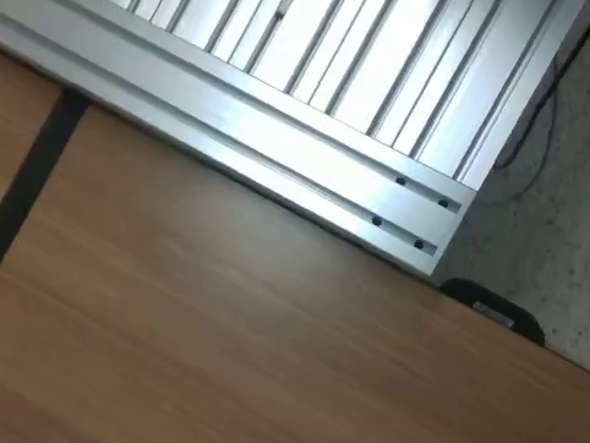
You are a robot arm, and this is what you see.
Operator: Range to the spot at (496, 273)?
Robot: About 124.7 cm
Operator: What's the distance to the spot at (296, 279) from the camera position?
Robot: About 52.5 cm
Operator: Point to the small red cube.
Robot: Not visible
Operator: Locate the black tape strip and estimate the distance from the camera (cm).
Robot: (22, 185), 55.8 cm
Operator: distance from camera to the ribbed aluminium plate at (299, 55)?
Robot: About 50.1 cm
